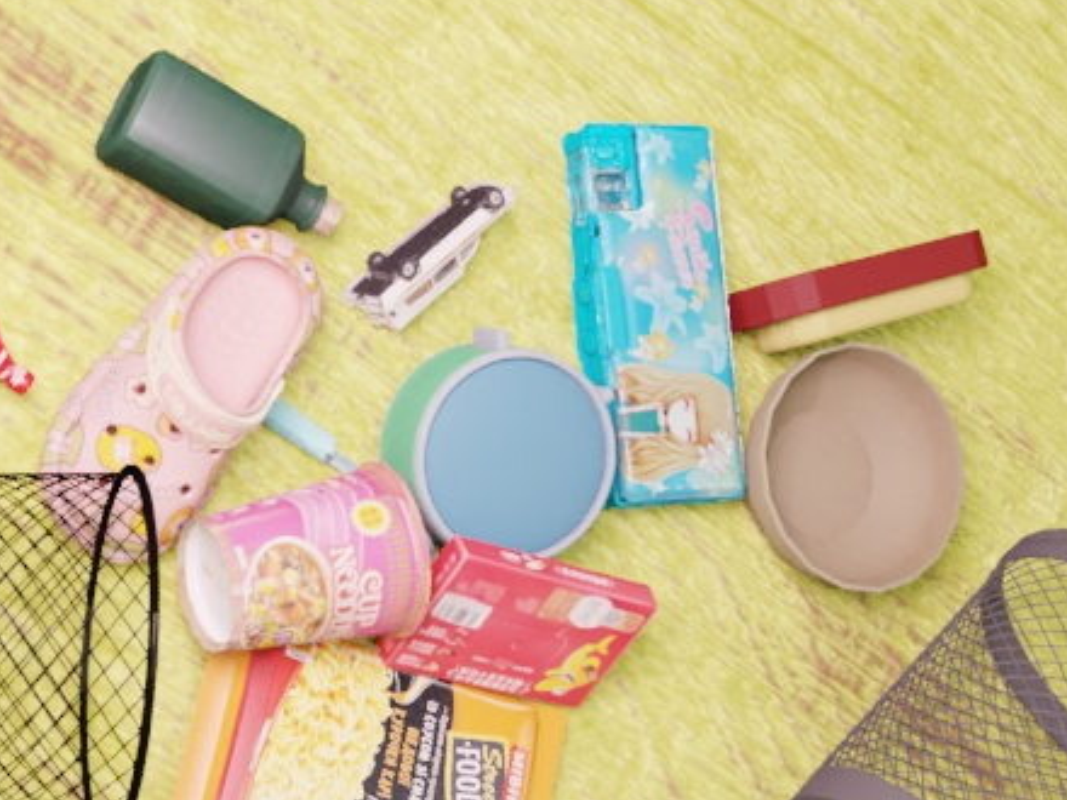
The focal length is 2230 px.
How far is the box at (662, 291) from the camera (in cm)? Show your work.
Edge pixels: (633, 125), (670, 503)
Physical span ≈ 22.6 cm
Apparent span = sqrt((670 - 633)^2 + (503 - 125)^2) = 380 px
Depth = focal length * physical span / apparent span = 2230 * 22.6 / 380 = 132.6 cm
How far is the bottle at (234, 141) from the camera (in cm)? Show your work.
Edge pixels: (120, 91), (341, 214)
Physical span ≈ 13.6 cm
Apparent span = sqrt((341 - 120)^2 + (214 - 91)^2) = 253 px
Depth = focal length * physical span / apparent span = 2230 * 13.6 / 253 = 119.9 cm
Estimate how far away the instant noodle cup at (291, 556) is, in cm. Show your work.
Edge pixels: (185, 615), (428, 538)
Physical span ≈ 13.4 cm
Apparent span = sqrt((428 - 185)^2 + (615 - 538)^2) = 255 px
Depth = focal length * physical span / apparent span = 2230 * 13.4 / 255 = 117.2 cm
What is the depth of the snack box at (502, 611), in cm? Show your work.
Edge pixels: (433, 572), (646, 625)
Physical span ≈ 12.1 cm
Apparent span = sqrt((646 - 433)^2 + (625 - 572)^2) = 219 px
Depth = focal length * physical span / apparent span = 2230 * 12.1 / 219 = 123.2 cm
